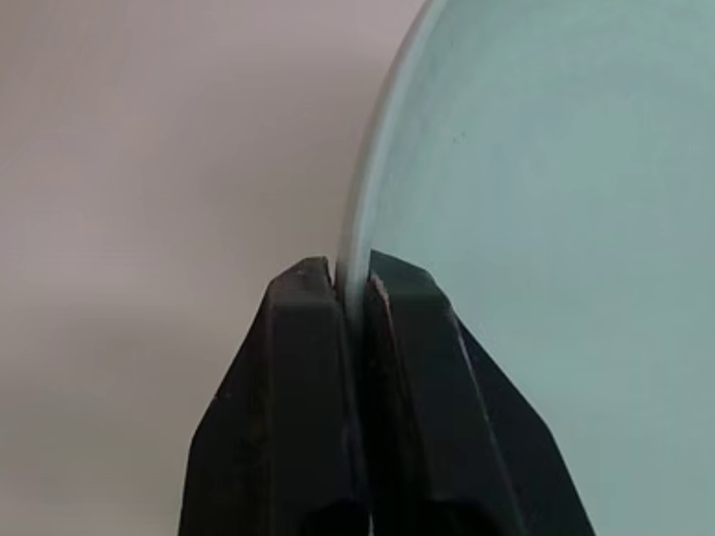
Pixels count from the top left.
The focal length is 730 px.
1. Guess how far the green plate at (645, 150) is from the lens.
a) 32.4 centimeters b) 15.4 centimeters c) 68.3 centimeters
b) 15.4 centimeters
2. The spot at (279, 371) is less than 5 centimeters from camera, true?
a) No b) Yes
a) No
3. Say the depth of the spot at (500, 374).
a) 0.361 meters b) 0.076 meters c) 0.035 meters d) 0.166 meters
b) 0.076 meters
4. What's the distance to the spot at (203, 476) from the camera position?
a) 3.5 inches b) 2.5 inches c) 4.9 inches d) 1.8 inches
b) 2.5 inches
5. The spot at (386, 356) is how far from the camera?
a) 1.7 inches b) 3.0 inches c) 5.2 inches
b) 3.0 inches
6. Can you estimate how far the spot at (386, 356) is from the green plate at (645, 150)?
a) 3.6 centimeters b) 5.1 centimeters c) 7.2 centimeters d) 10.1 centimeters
d) 10.1 centimeters
